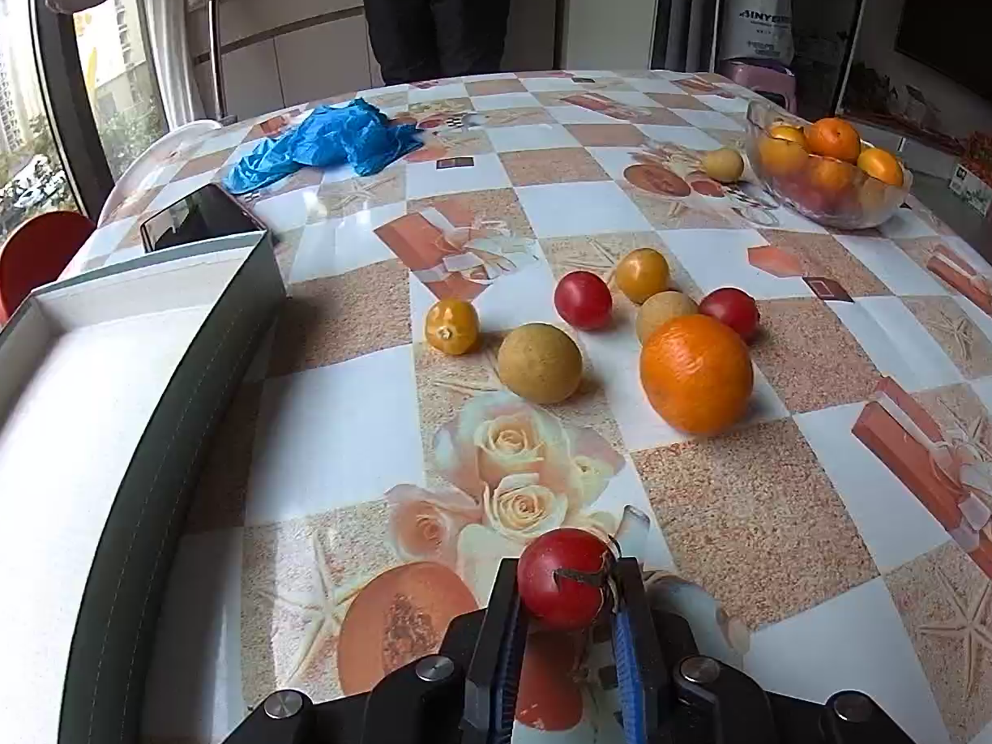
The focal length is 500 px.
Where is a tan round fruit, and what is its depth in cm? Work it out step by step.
Position in the image: (540, 361)
Edges: (502, 343), (579, 382)
Apparent size = sqrt((579 - 502)^2 + (382 - 343)^2) = 86 px
Physical size: about 2.7 cm
Distance = focal length * physical size / apparent size = 500 * 2.7 / 86 = 15.7 cm
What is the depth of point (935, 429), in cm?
17.2
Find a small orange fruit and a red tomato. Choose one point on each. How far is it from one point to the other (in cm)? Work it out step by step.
Small orange fruit: pixel (697, 376), depth: about 14.1 cm
Red tomato: pixel (585, 302), depth: about 17.9 cm
Difference across the image: about 4.5 cm
Depth difference = 17.9 - 14.1 = 3.8 cm
Total distance = sqrt(difference across the image^2 + depth difference^2) = sqrt(4.5^2 + 3.8^2) = 5.9 cm
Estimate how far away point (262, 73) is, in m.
0.954
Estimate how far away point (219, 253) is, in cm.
17.5
